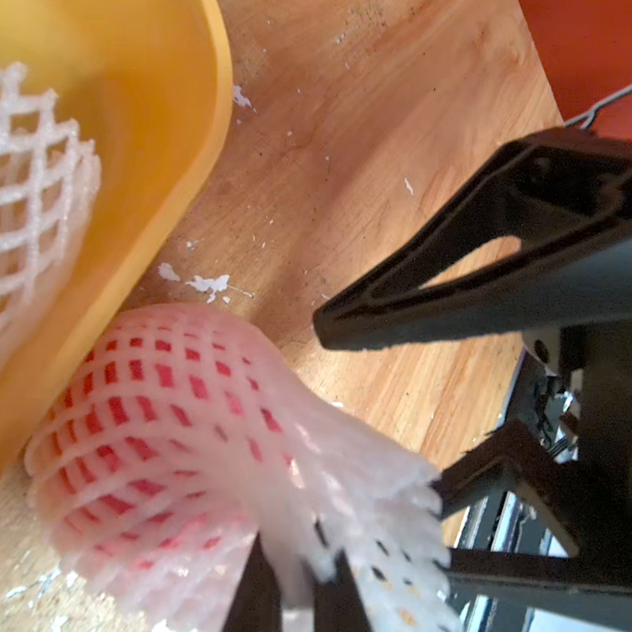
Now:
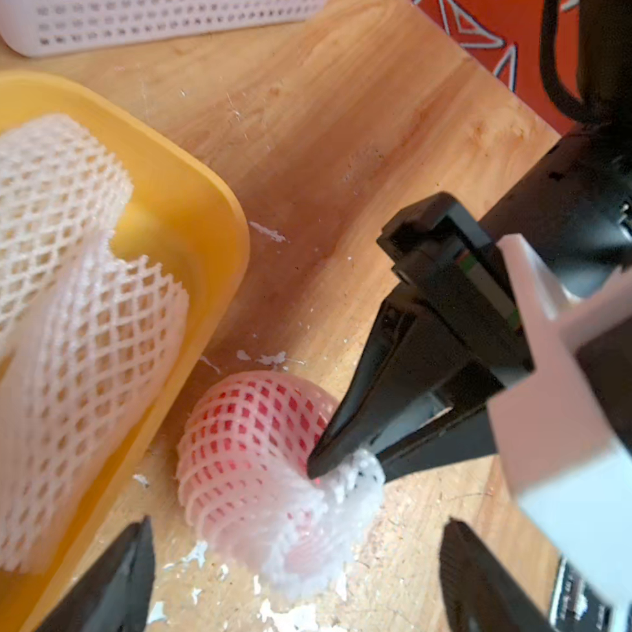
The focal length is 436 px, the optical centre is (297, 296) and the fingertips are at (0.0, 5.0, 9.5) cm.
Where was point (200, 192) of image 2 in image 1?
out of view
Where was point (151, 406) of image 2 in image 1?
[8, 368]
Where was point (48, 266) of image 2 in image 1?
out of view
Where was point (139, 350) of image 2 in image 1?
out of view
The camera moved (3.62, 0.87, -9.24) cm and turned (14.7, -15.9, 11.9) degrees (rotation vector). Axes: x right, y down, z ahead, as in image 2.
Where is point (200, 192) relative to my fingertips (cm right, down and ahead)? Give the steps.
In image 1: out of view, so can't triangulate
Estimated depth: about 24.9 cm
Right of the camera: about -5.6 cm
Down from the camera: about -5.6 cm
From the fingertips = (right, down, depth) - fingertips = (-5.6, -5.6, 24.9) - (0.0, 5.0, 9.5) = (-5.6, -10.6, 15.4) cm
Would closing now pinch that exact spot? no
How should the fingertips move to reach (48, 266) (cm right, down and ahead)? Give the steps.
In image 1: out of view, so can't triangulate
Estimated depth: about 21.0 cm
Right of the camera = (x - centre x) * depth / focal length = (48 - 297) * 21.0 / 436 = -12.0 cm
Down from the camera = (y - centre y) * depth / focal length = (266 - 296) * 21.0 / 436 = -1.4 cm
From the fingertips = (right, down, depth) - fingertips = (-12.0, -1.4, 21.0) - (0.0, 5.0, 9.5) = (-12.0, -6.4, 11.5) cm
Would closing now pinch that exact spot? no
